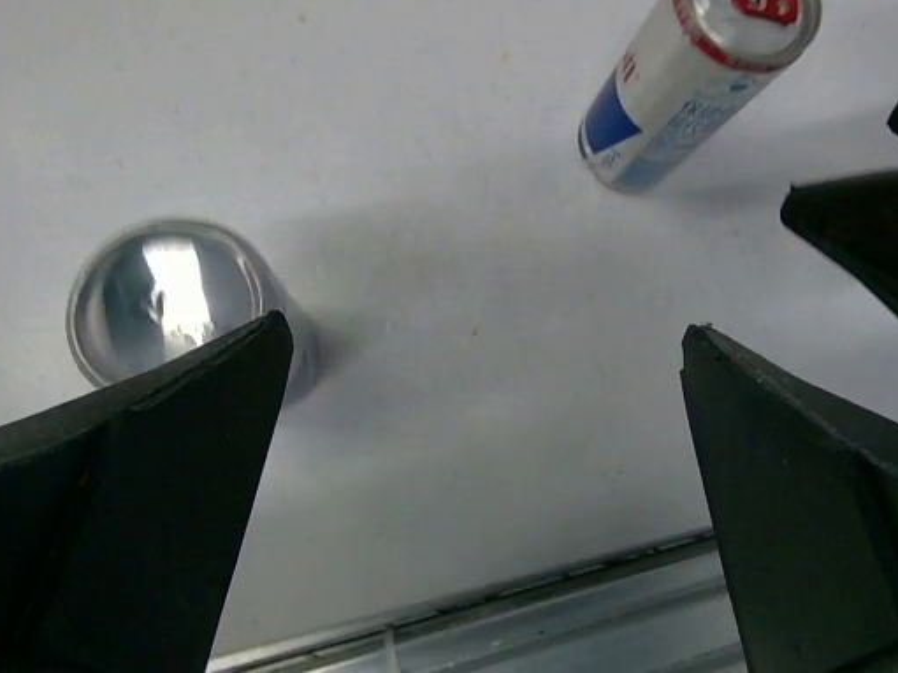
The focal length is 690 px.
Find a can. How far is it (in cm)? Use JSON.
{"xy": [737, 13], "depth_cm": 23.0}
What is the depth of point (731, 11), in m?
0.230
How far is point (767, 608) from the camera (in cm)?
9.9
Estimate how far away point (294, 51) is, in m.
0.339
